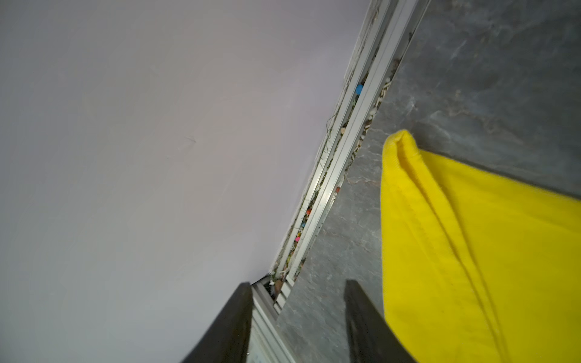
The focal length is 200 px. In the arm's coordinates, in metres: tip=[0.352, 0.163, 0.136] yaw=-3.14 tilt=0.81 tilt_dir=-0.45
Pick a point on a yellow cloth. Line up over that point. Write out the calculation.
Yellow cloth: at (481, 248)
Spot straight below the gripper: (386, 222)
Gap right in the image ≈ 0.065 m
Gap up in the image ≈ -0.003 m
Image right, in the arm's axes = (cos(yaw), sin(yaw)) = (cos(-3.14), sin(-3.14)) = (-1.000, -0.002)
Image up, in the arm's axes = (-sin(yaw), cos(yaw)) = (0.002, -1.000)
Move = gap right · image right + gap up · image up = 0.065 · (-1.000, -0.002) + (-0.003) · (0.002, -1.000) = (-0.065, 0.003) m
New position = tip + move = (0.352, 0.163) + (-0.065, 0.003) = (0.287, 0.166) m
Distance to move = √((-0.065)² + 0.003²) = 0.065 m
Lined up before the move (within 0.02 m)? 0.065 ≥ 0.02, so no
